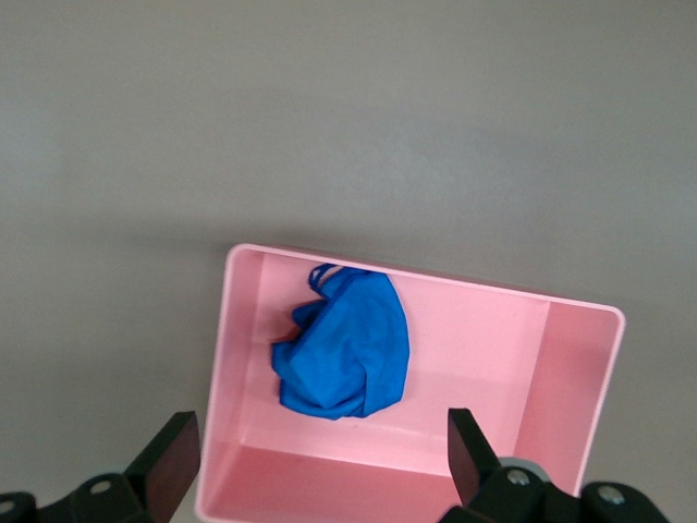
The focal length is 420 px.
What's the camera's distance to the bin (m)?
The bin sits about 0.39 metres away.
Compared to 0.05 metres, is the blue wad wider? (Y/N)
Y
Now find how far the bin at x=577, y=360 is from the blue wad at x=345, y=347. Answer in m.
Looks like 0.21 metres.
